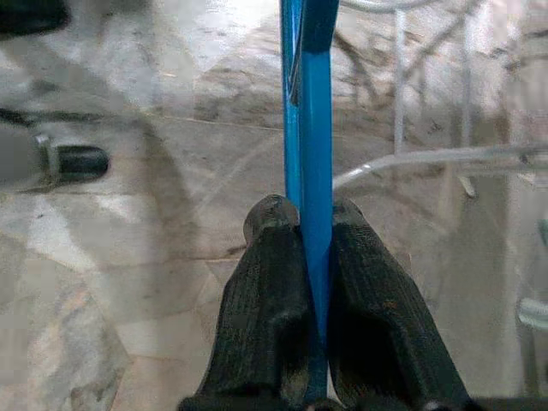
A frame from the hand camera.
**What's the distance from my viewpoint to the spot near column 311, row 129?**
Approximately 6.4 cm.

**how far away is the spot at pixel column 91, row 77 from the spot near column 311, row 129**
approx 71.1 cm

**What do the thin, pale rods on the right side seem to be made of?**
Metal, by the look of them

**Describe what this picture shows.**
Two dark gripper fingers close around a long, thin blue object above a floor with a marbled, stone-like pattern, with pale metal-looking rods at the right and a grey and black object at the left edge.

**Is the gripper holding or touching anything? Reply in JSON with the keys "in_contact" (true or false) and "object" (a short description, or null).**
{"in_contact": true, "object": "long, thin blue object"}

**Please report the distance between the lens and the spot at pixel column 257, row 111.**
I'd estimate 75.6 cm.

